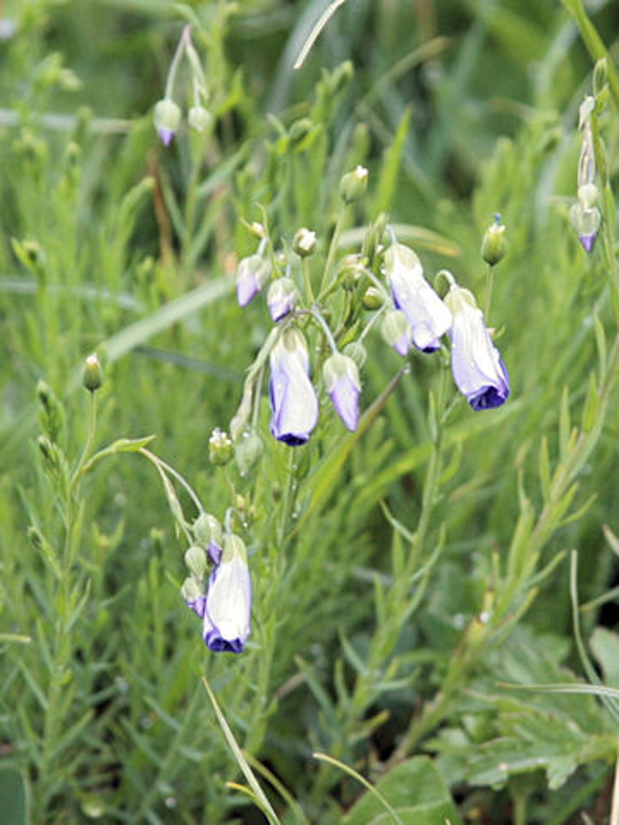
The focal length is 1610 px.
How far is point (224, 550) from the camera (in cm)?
29.6
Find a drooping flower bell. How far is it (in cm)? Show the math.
Pixel: (475, 354)
Opposite edges: (454, 284), (490, 408)
Size in the image = sqrt((490 - 454)^2 + (408 - 284)^2) = 129 px
True size ≈ 2.3 cm
Distance = focal length * true size / size in the image = 1610 * 2.3 / 129 = 28.7 cm
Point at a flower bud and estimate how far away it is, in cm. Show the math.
Pixel: (343, 387)
Opposite edges: (336, 353), (353, 430)
Size in the image = sqrt((353 - 336)^2 + (430 - 353)^2) = 79 px
True size ≈ 1.4 cm
Distance = focal length * true size / size in the image = 1610 * 1.4 / 79 = 28.5 cm
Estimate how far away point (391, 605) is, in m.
0.360
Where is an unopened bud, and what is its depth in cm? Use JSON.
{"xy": [494, 243], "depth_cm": 31.1}
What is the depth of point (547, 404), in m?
0.414
